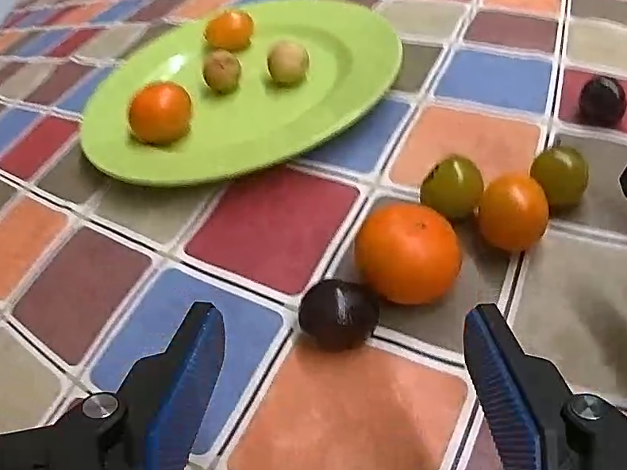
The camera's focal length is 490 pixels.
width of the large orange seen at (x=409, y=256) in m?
0.039 metres
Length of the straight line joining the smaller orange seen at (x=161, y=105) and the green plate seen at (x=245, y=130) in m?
0.052 metres
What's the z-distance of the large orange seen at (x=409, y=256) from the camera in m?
0.165 metres
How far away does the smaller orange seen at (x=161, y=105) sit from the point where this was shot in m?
0.265 metres
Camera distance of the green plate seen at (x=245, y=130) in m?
0.282 metres
